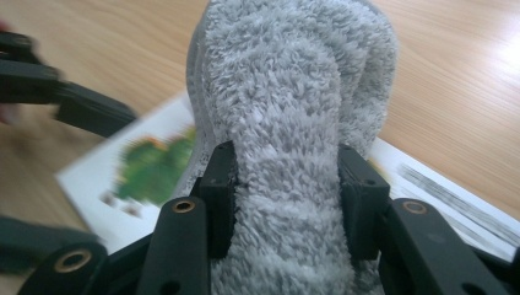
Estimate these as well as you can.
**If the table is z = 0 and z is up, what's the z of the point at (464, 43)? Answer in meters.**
0.000

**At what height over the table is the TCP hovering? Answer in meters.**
0.030

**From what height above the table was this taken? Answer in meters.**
0.125

